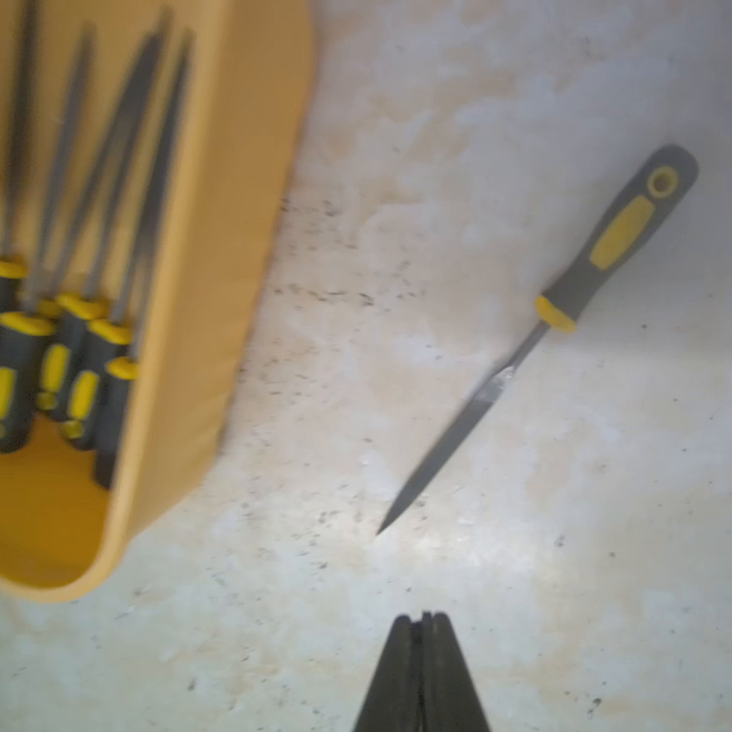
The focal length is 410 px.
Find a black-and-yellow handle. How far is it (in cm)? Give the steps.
Position in the image: (652, 194)
Edge pixels: (599, 222), (634, 251)
Apparent size = sqrt((634 - 599)^2 + (251 - 222)^2) = 45 px
Physical size ≈ 1.5 cm
Depth = focal length * physical size / apparent size = 410 * 1.5 / 45 = 13.7 cm
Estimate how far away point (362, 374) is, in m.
0.176
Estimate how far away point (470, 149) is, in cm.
14.9
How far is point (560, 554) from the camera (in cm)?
17.4
